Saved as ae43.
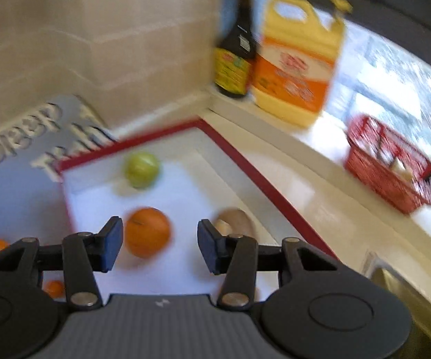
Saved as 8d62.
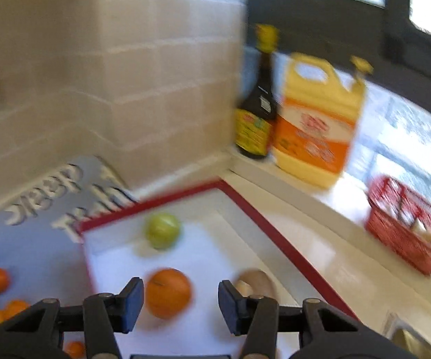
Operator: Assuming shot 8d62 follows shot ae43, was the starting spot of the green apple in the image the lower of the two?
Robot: no
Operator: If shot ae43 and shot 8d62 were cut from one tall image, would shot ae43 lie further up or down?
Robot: down
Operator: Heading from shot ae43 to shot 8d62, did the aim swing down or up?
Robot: up
